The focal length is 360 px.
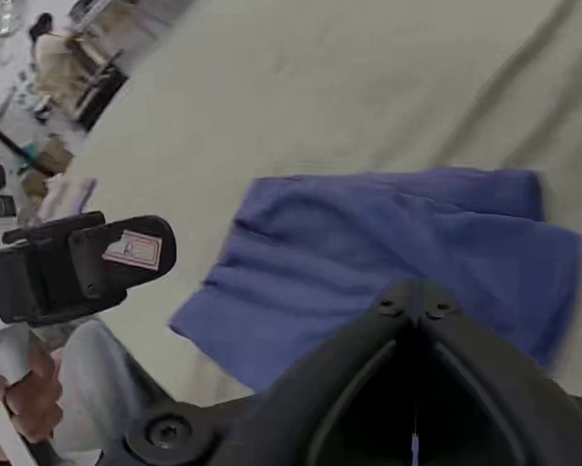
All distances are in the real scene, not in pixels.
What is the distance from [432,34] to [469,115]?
0.14 meters

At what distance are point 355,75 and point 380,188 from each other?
0.630ft

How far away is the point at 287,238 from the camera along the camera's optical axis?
0.992 feet

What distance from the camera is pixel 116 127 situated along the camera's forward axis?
2.872 feet

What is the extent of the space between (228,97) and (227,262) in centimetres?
32.1

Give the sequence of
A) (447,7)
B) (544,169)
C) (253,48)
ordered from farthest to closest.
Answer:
(253,48) → (447,7) → (544,169)

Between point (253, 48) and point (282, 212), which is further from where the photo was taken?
point (253, 48)

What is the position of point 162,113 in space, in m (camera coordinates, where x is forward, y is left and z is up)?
(0.695, 0.274, 0.222)

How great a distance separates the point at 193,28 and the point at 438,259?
39.49 inches

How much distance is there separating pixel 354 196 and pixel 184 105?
491 mm

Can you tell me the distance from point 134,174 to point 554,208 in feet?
2.11

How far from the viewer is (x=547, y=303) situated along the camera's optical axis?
17.4 centimetres

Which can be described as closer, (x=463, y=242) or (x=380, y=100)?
(x=463, y=242)

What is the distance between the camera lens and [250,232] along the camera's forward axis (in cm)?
33.1

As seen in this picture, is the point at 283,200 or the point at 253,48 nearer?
the point at 283,200

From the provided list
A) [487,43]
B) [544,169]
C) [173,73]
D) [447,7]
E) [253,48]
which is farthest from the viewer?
[173,73]

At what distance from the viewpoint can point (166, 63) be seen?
0.89 metres

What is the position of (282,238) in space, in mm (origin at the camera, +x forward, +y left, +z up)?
(306, 8, -5)

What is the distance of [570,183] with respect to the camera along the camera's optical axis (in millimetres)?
192

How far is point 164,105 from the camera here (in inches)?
28.00

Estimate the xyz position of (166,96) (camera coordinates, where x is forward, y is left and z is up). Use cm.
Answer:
(73.4, 28.7, 27.3)

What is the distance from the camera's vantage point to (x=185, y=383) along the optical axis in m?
0.35

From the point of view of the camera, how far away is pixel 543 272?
0.18 meters
